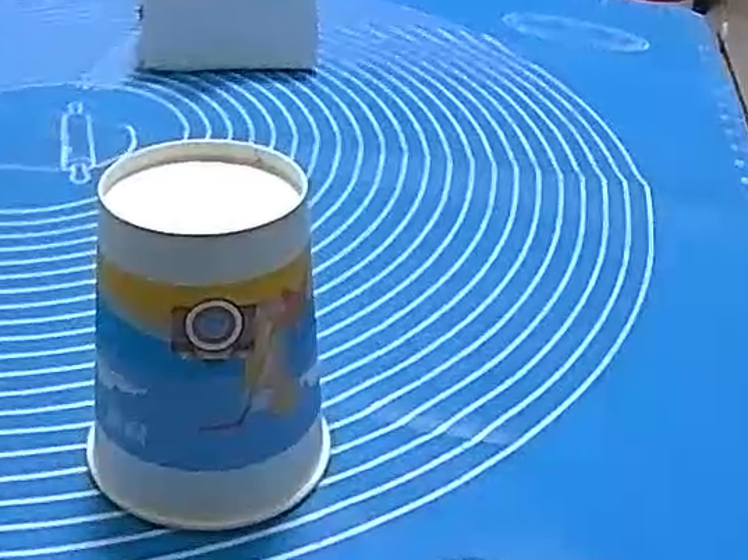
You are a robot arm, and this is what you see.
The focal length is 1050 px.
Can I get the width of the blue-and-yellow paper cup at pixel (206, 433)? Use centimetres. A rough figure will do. 5 centimetres or so.
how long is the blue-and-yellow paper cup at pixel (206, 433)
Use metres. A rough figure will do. I make the blue-and-yellow paper cup at pixel (206, 433) about 0.10 metres.
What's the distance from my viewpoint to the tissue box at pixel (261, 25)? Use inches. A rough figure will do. 20 inches from the camera.
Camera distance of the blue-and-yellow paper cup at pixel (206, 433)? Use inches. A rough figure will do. The camera is 10 inches from the blue-and-yellow paper cup at pixel (206, 433).
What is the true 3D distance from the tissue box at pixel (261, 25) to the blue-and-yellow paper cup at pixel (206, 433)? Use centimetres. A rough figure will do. It's about 31 centimetres.
